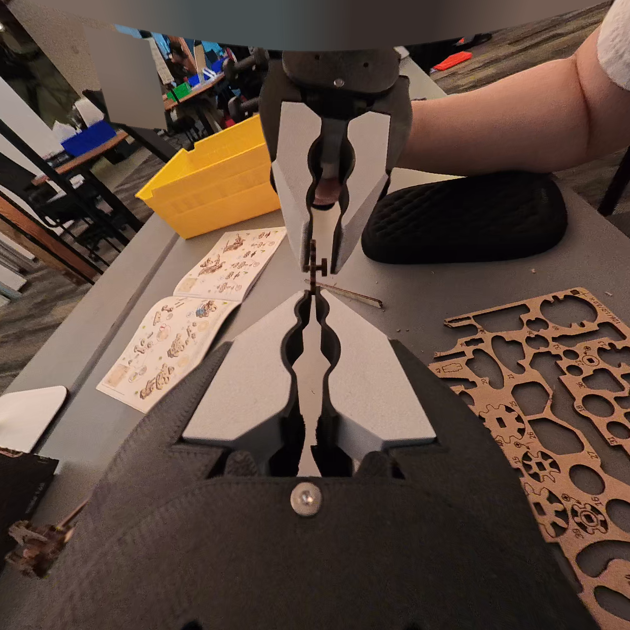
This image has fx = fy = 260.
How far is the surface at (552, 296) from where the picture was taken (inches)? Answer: Close to 7.8 in.
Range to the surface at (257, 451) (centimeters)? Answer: The surface at (257, 451) sits about 6.8 cm away.
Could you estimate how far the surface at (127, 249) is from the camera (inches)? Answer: About 23.8 in from the camera.
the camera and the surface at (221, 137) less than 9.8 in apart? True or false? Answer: False
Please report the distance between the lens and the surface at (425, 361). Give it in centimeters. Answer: Estimated at 20.4 cm.
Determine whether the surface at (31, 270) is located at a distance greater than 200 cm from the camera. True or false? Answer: True
